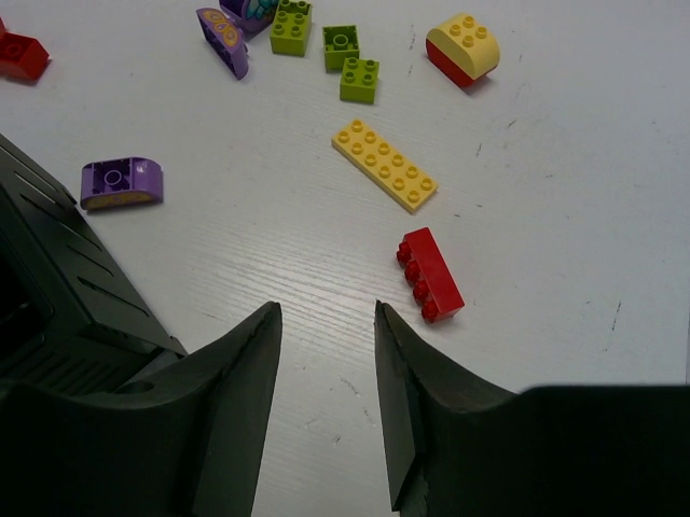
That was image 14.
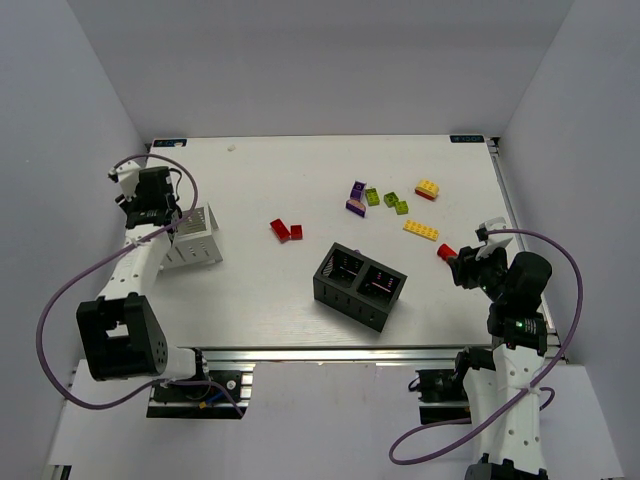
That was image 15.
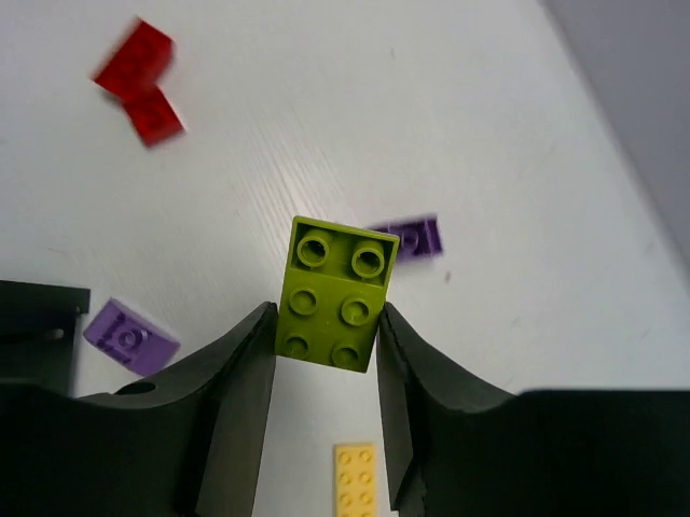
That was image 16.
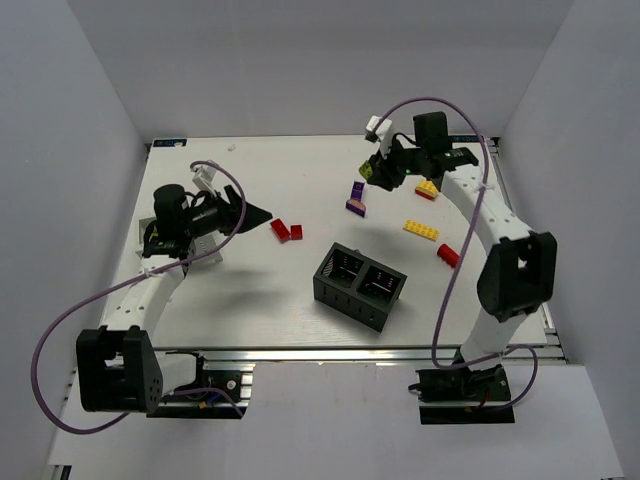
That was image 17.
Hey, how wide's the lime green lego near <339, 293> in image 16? 3.0 cm.
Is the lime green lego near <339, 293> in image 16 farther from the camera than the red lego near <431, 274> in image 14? No.
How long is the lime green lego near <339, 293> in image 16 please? 4.4 cm.
